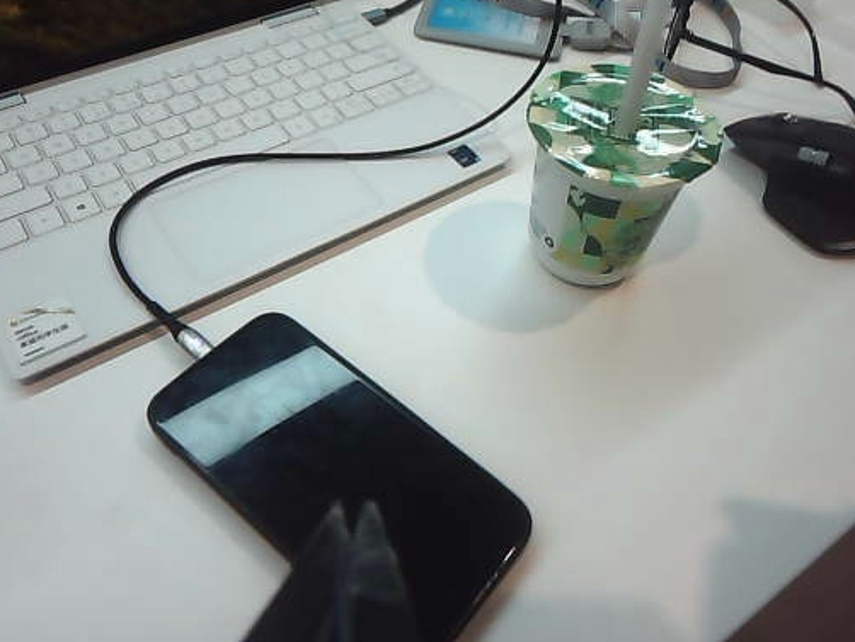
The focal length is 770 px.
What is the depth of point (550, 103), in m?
0.373
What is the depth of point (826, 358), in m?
0.399
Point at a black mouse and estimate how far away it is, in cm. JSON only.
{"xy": [837, 191], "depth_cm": 44.2}
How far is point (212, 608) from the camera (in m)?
0.299
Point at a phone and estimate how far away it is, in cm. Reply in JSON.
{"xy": [273, 416], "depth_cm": 34.2}
